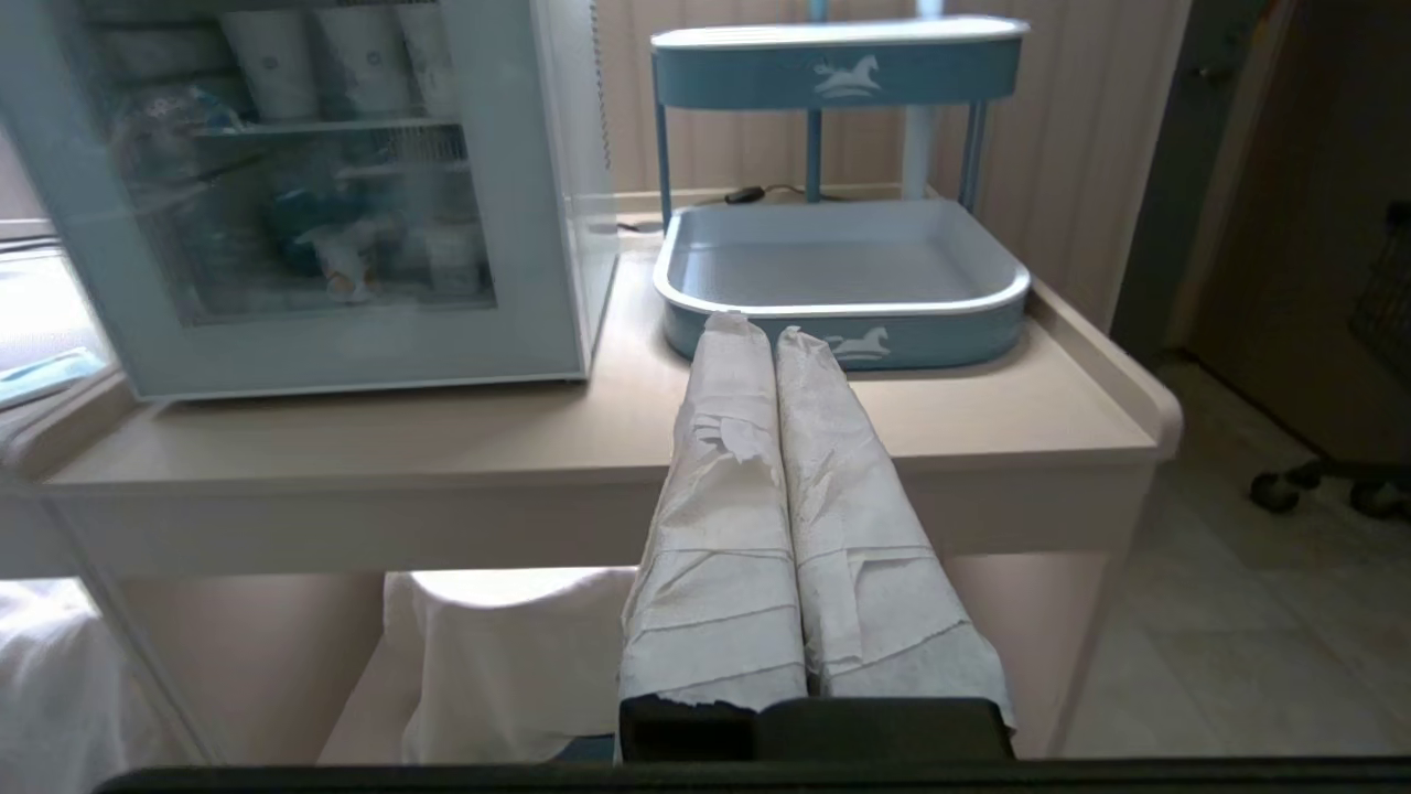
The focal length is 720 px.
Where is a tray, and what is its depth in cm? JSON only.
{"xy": [884, 274], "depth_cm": 80.3}
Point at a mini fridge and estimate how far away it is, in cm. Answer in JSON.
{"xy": [223, 200], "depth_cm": 55.1}
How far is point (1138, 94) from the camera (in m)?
1.024
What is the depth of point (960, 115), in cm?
101.4
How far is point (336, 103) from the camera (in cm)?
67.0
